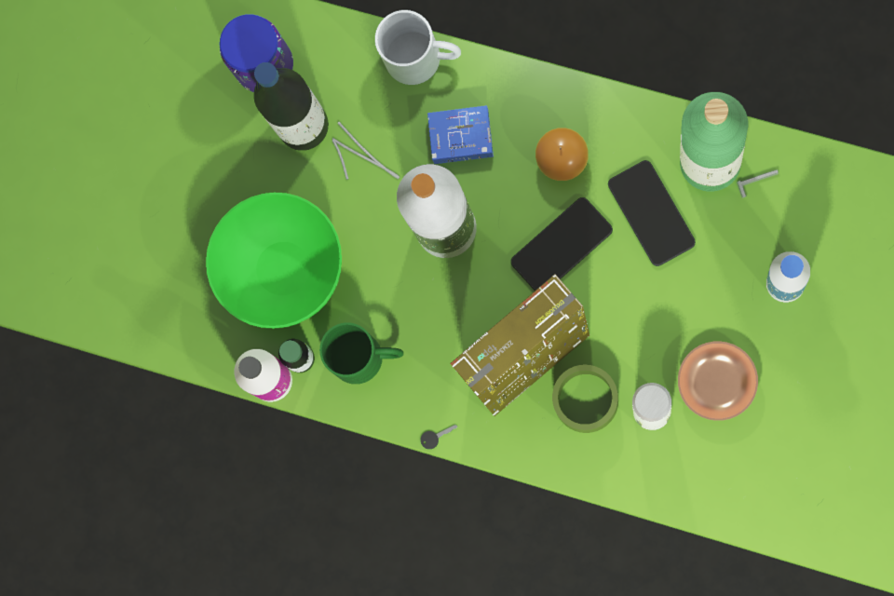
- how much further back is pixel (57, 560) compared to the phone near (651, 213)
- 82 cm
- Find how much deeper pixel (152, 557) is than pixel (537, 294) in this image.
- 109 cm
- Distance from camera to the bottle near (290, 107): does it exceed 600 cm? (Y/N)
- N
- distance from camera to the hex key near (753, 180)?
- 300 cm
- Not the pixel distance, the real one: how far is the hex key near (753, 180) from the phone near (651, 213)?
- 15 cm
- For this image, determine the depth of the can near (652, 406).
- 284 cm
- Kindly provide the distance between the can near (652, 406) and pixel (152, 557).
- 131 cm
